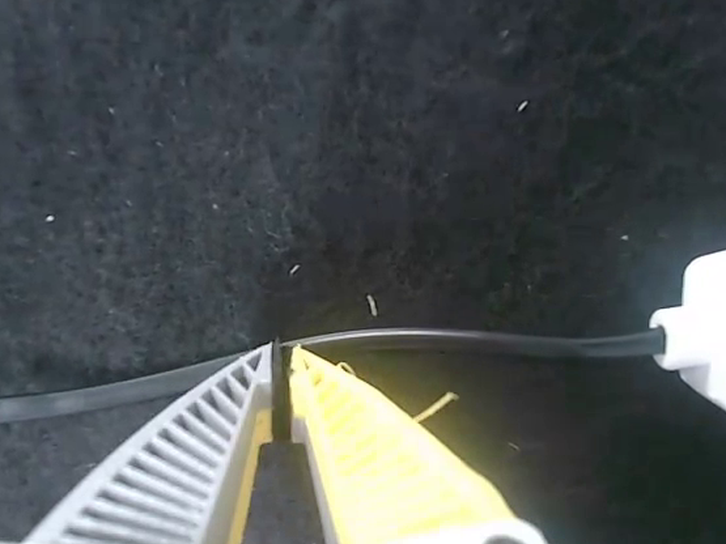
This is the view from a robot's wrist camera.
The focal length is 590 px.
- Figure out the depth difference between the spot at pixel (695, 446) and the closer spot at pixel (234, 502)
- 1.3 in.
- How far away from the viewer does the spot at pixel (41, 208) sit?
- 4.3 in.
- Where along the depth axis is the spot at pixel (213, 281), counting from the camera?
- 4.5 in.
